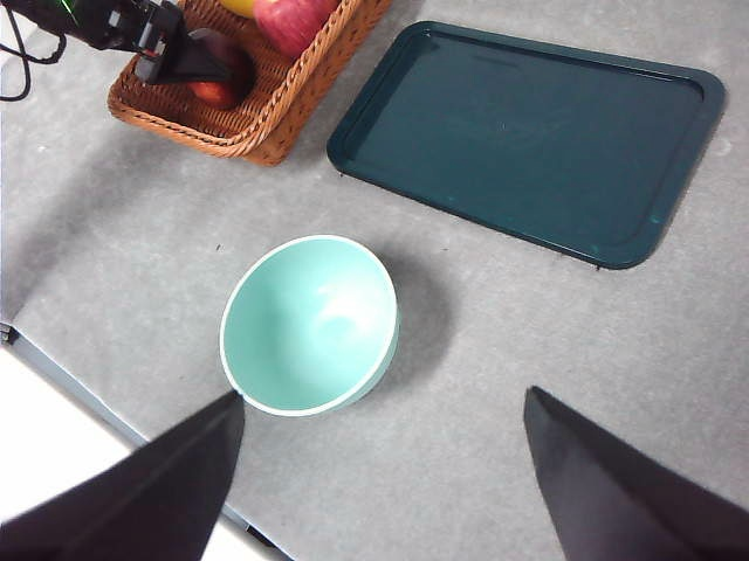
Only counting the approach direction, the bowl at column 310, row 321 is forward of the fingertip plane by 0.23 meters.
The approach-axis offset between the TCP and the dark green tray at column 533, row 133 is 0.30 meters.
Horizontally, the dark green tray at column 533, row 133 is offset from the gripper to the right.
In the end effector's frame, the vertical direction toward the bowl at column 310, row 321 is down.
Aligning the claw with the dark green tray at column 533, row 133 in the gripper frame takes 0.11 meters to the right and 0.03 meters up.
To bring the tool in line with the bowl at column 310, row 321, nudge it left.
